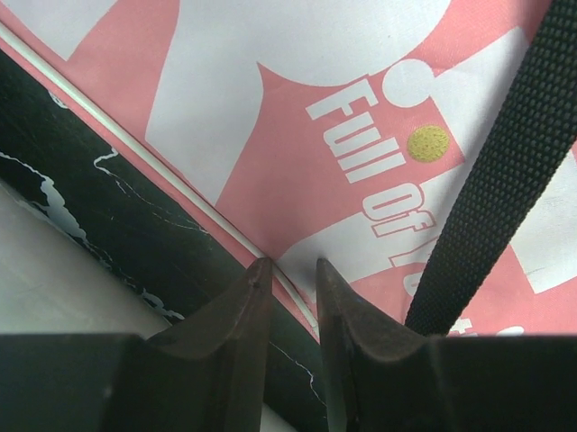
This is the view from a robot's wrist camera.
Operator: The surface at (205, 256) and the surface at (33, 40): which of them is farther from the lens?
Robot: The surface at (205, 256)
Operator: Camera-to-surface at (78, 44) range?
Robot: 108 millimetres
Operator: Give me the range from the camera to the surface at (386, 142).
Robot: 113 millimetres
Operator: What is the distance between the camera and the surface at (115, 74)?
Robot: 111 millimetres
